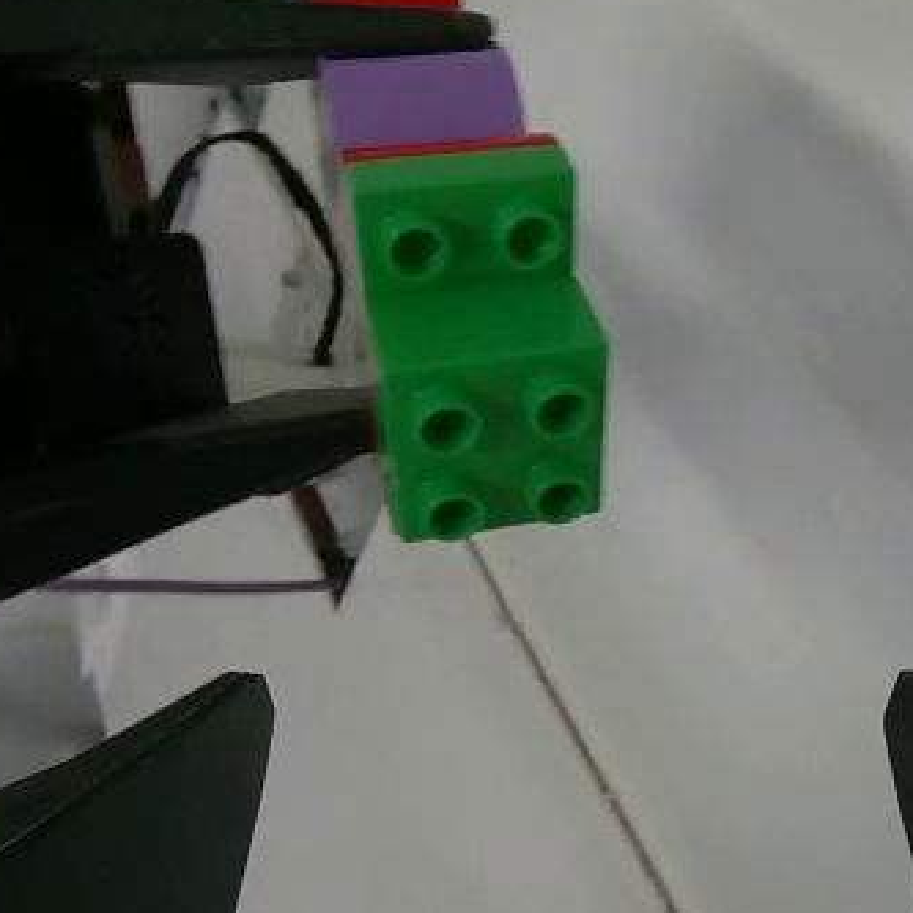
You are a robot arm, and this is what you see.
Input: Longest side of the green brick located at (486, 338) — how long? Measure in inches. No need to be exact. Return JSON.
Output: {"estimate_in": 2}
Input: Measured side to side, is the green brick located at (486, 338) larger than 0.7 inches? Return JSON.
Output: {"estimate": true}
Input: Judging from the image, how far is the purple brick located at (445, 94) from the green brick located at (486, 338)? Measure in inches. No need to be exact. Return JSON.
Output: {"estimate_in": 2}
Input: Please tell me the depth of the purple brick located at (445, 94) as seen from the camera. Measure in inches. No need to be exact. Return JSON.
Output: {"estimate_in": 7}
